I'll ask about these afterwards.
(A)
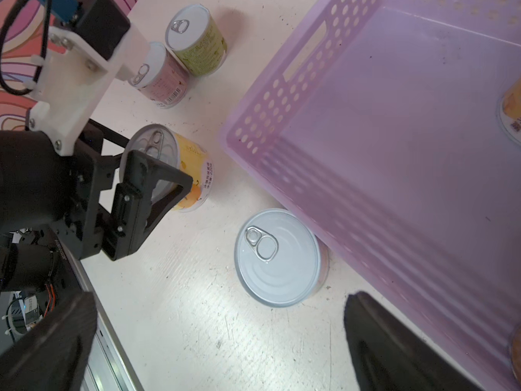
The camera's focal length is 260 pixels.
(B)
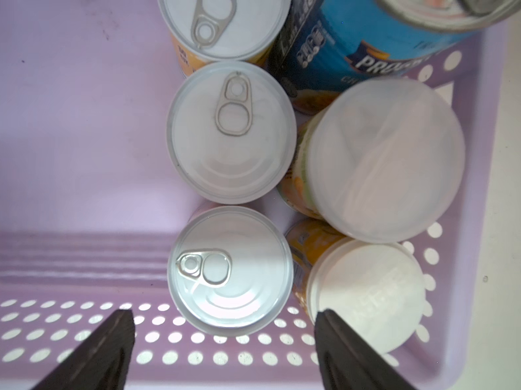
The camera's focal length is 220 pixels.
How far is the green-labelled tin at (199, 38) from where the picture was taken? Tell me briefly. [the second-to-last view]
Estimated at 35.8 cm.
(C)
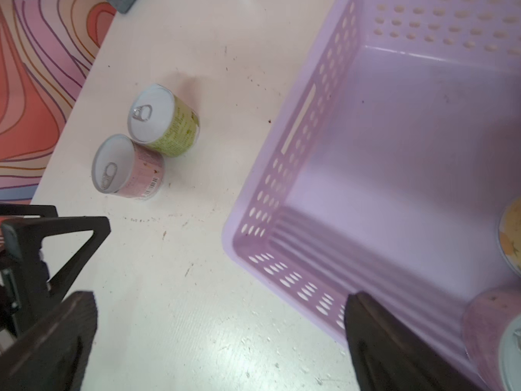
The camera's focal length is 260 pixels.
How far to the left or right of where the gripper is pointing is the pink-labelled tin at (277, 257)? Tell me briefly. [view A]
Around 4.4 cm right.
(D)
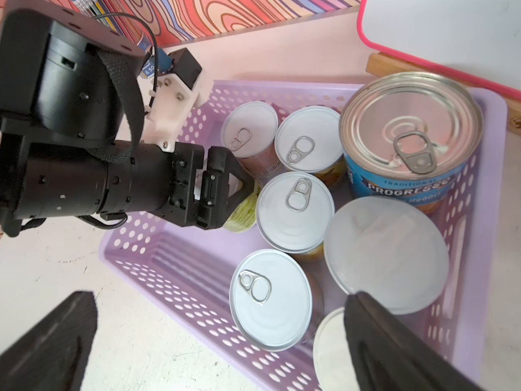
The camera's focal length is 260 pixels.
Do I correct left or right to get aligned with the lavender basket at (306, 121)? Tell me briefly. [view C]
The answer is right.
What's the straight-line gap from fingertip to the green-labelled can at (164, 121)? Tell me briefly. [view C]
25.1 cm.
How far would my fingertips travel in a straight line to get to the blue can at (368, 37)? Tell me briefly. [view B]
Estimated at 12.8 cm.
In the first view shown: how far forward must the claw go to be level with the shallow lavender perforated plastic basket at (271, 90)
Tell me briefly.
20.8 cm more.
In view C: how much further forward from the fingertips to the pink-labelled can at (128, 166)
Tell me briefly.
I'd say 22.5 cm.
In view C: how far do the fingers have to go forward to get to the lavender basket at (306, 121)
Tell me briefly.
Approx. 17.8 cm.
